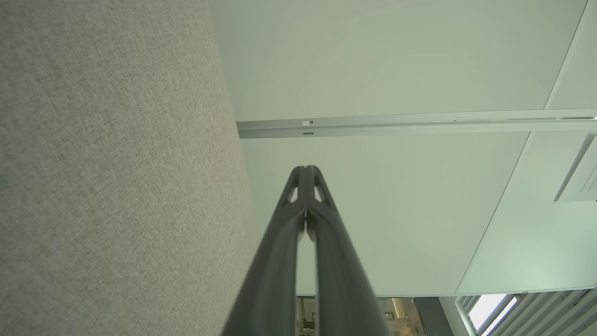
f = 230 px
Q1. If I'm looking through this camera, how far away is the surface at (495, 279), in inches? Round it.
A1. 41 in

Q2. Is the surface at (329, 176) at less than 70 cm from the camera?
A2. no

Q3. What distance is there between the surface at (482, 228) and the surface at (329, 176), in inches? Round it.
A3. 26 in

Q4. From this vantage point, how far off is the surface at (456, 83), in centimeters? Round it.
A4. 63 cm

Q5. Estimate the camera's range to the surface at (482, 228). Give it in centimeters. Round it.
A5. 90 cm

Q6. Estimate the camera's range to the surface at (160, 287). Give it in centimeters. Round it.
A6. 20 cm

